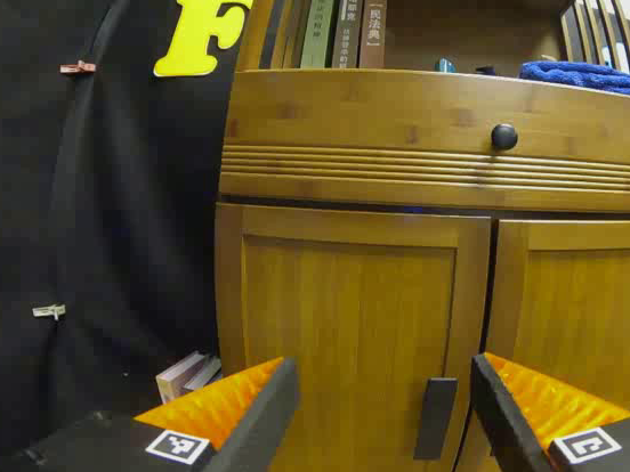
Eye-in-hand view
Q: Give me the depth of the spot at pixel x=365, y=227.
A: Roughly 35.3 centimeters.
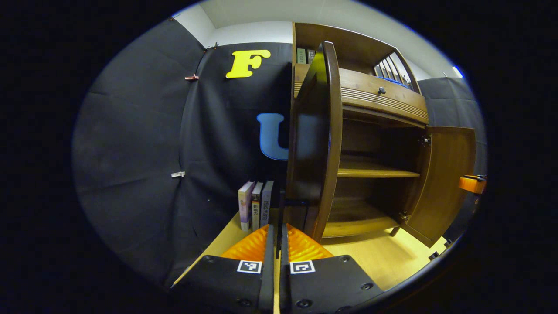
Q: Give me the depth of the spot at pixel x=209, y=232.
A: Roughly 92.2 centimeters.
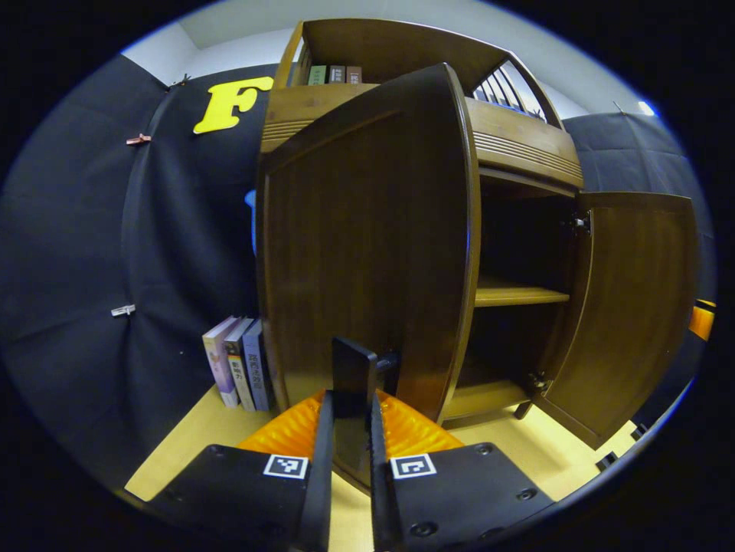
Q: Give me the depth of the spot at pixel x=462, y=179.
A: Roughly 10.0 centimeters.
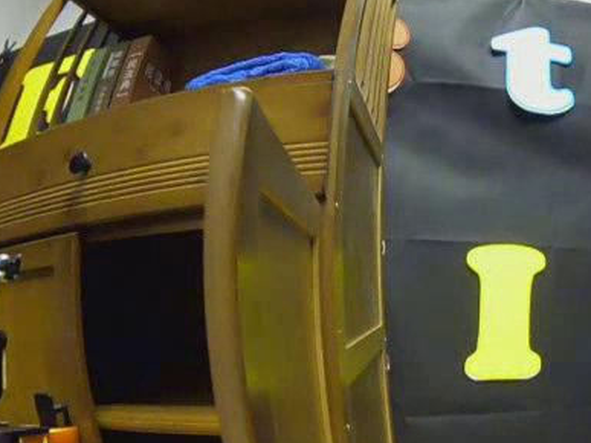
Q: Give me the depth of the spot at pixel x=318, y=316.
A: Roughly 45.4 centimeters.
